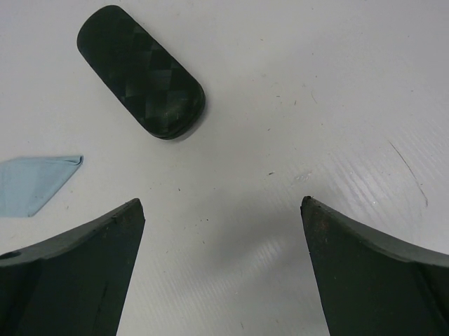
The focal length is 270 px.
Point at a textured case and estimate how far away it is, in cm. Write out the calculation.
Pixel: (147, 80)
Opposite edges: (116, 95), (163, 49)
Apparent size = √((163 − 116)² + (95 − 49)²) = 66 px
Real size ≈ 5.7 cm
Distance from the camera = focal length × real size ÷ apparent size = 270 × 5.7 ÷ 66 = 23.3 cm
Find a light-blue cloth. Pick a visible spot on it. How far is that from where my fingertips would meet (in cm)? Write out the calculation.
Where the fingertips would meet: pixel (222, 204), depth ≈ 14.9 cm
Light-blue cloth: pixel (30, 180), depth ≈ 29.6 cm
Ahead = object depth − fingertip depth = 29.6 − 14.9 = 14.7 cm
Right of the fingertips ≈ -21.2 cm
Down from the fingertips ≈ -0.8 cm
Total distance = √(ahead² + right² + down²) = √(14.7² + (-21.2)² + (-0.8)²) = 25.8 cm
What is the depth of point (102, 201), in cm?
26.4
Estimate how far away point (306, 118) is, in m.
0.21
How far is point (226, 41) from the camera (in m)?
0.24
